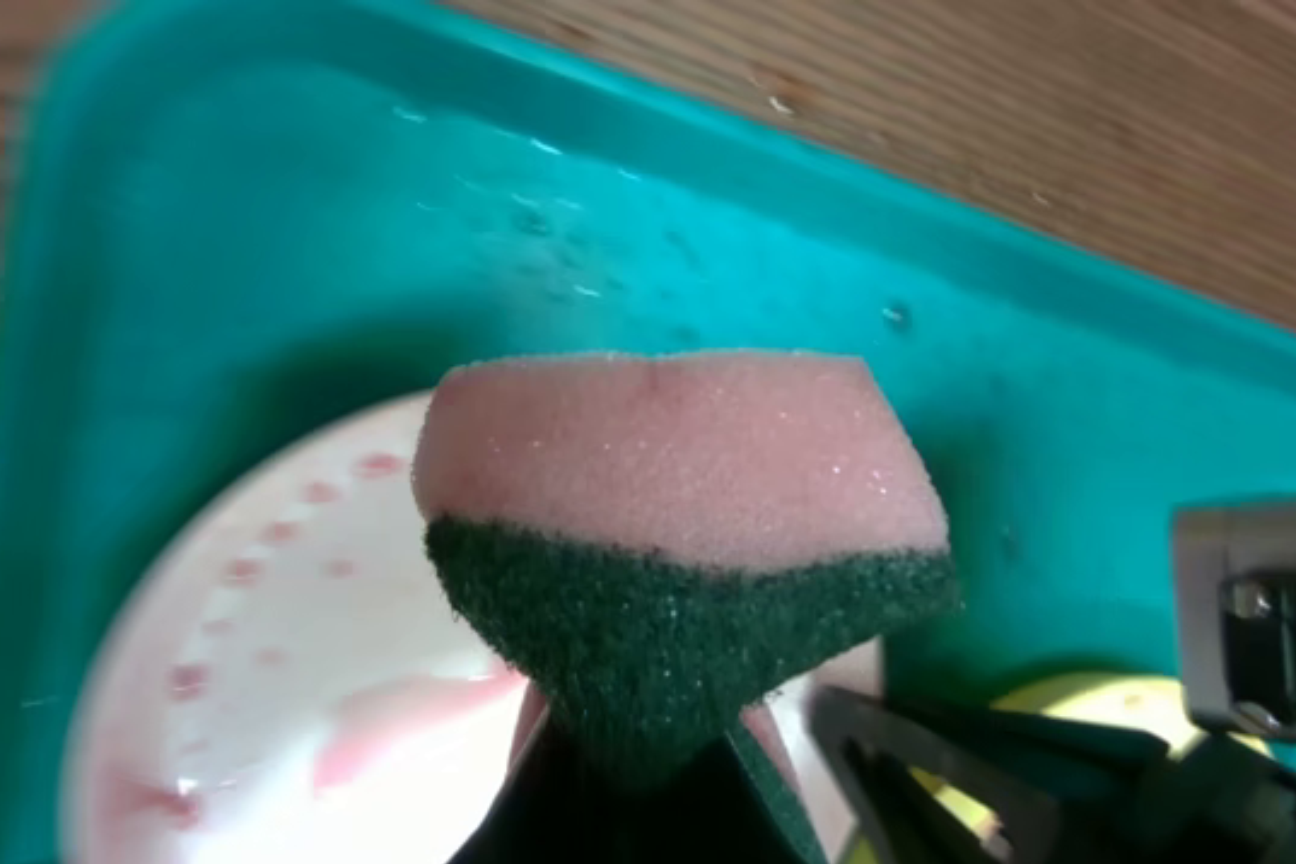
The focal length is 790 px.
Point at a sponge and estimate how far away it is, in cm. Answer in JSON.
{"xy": [679, 503], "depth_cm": 7.6}
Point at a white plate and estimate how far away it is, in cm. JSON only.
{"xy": [298, 710], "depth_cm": 18.0}
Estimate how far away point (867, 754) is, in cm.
20.5
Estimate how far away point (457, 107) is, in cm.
16.7
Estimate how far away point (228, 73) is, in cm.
15.4
